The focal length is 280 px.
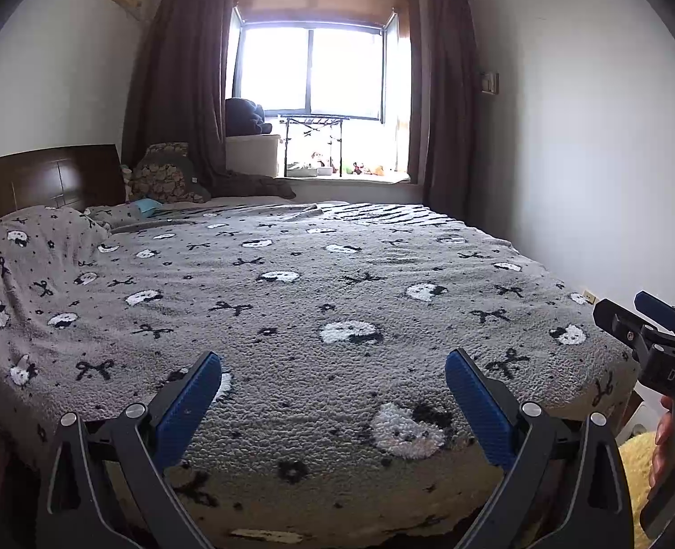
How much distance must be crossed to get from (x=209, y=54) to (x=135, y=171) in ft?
3.00

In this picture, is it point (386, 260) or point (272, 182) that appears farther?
point (272, 182)

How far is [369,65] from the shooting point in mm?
2122

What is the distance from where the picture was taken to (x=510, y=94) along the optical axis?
4.445 feet

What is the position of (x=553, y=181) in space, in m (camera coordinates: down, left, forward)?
(-0.558, -1.298, 1.206)

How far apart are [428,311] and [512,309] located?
189mm

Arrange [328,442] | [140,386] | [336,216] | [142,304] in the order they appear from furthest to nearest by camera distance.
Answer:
[336,216] > [142,304] > [140,386] > [328,442]

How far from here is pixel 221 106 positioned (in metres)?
1.42

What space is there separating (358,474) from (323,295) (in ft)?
1.15

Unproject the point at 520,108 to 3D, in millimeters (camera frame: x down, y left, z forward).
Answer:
(-1124, -1247, 1311)

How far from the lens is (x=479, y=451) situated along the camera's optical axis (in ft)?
0.77

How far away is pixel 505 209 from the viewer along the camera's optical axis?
163.4 cm

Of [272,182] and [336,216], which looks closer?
[336,216]

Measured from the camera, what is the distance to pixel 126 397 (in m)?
0.25

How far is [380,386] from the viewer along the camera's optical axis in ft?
1.00

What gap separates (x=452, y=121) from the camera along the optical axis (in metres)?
1.61

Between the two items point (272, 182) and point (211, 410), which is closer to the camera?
point (211, 410)

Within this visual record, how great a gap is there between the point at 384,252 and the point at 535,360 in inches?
20.03

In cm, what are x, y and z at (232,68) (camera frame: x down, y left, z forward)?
(-189.4, 96.4, 188.1)

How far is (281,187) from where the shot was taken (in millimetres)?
1738

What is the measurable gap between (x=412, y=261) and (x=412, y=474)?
55.4 cm

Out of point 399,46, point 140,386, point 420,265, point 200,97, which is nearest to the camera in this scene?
point 140,386

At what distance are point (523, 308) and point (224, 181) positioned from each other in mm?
1759
